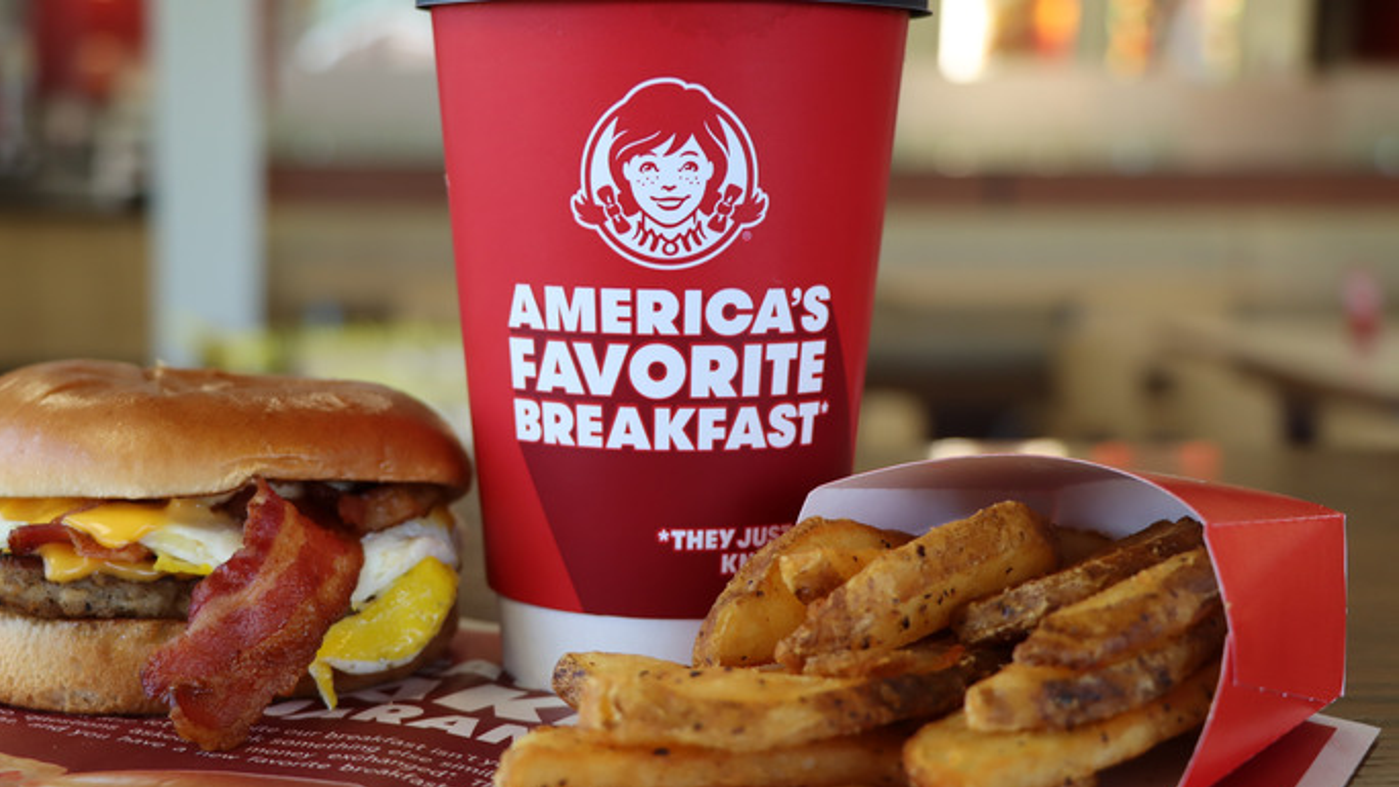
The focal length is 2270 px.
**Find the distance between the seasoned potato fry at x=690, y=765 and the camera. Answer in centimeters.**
It's 33.9cm away.

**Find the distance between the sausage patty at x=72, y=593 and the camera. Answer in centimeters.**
It's 42.4cm away.

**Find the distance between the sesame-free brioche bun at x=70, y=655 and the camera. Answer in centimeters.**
It's 41.5cm away.

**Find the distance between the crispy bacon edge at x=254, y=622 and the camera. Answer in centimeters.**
It's 40.0cm away.

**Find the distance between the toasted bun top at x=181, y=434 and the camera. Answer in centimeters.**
It's 41.5cm away.

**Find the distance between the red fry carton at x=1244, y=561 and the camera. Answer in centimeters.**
It's 36.0cm away.

